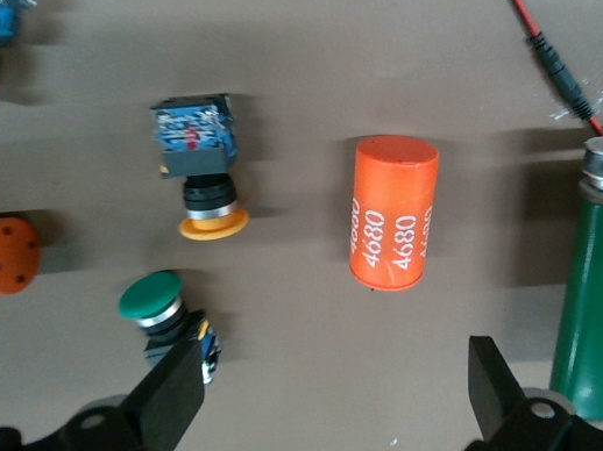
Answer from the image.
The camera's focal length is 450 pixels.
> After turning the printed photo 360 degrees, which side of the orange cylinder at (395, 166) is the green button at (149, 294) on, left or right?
left
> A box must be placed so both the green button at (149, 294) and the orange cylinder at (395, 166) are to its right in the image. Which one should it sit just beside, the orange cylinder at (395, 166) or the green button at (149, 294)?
the green button
